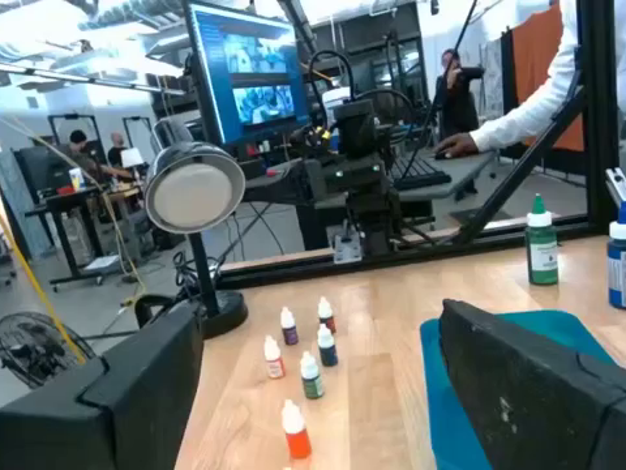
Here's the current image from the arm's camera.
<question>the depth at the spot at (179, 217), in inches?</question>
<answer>Maybe 20 inches.</answer>
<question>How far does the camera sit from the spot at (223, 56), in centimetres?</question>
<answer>120 centimetres from the camera.</answer>
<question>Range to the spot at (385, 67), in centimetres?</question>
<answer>The camera is 435 centimetres from the spot at (385, 67).</answer>
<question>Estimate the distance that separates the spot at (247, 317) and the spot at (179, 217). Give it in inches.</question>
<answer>Roughly 9 inches.</answer>
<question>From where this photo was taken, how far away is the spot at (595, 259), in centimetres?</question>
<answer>Somewhere near 64 centimetres.</answer>
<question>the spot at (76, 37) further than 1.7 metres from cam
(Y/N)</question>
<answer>Y.</answer>
